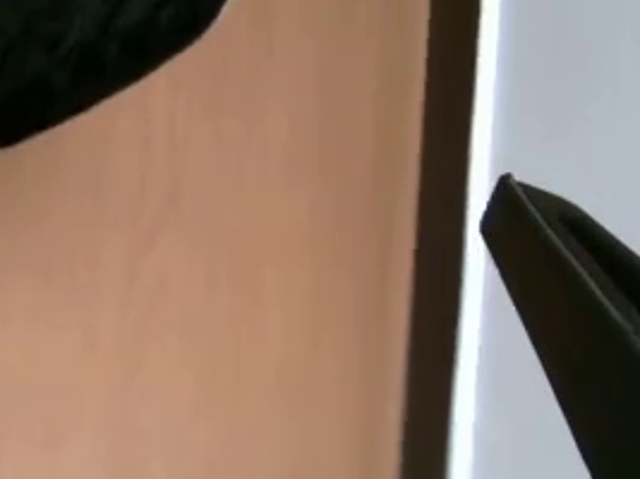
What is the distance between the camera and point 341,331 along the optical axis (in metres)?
0.885

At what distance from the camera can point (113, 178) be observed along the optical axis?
776 mm

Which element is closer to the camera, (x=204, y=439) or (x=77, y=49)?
(x=77, y=49)

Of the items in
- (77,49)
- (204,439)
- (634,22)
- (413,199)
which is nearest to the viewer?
(77,49)

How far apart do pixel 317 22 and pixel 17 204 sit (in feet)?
1.260

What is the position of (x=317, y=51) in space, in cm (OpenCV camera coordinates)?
(-0.6, -20.6, 88.1)

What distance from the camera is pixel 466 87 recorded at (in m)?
0.950

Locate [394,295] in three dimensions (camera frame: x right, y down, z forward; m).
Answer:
(0.077, 0.063, 0.914)

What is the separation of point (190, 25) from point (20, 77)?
0.107 meters

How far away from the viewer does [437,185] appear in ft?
3.072

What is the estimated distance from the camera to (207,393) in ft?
2.678

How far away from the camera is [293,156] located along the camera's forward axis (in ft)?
2.837

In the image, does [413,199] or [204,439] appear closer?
[204,439]

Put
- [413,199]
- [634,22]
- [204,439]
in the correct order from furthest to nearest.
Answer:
[413,199], [204,439], [634,22]

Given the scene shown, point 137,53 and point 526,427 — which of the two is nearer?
point 137,53

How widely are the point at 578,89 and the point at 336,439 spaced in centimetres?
42.5

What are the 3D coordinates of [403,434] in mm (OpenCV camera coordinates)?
(88, 218, 914)

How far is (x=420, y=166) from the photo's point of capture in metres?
0.932

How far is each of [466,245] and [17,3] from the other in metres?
0.629

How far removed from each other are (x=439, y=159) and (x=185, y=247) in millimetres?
316

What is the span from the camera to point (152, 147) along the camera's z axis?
31.31 inches

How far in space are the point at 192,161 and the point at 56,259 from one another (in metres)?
0.176

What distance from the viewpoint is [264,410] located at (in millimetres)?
844
